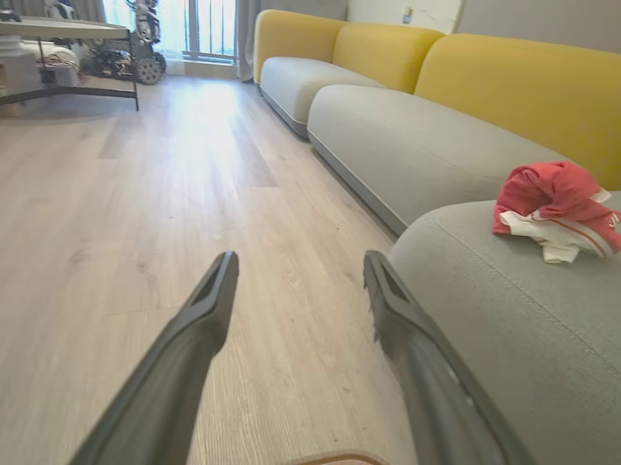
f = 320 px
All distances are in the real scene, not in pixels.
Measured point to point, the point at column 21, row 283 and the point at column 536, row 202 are 1.1 metres apart.
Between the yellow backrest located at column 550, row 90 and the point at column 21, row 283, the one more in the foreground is the point at column 21, row 283.
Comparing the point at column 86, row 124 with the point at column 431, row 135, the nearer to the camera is the point at column 431, row 135.
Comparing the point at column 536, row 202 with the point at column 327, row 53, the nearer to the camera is the point at column 536, row 202.
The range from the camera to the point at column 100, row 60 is 2.6 metres.
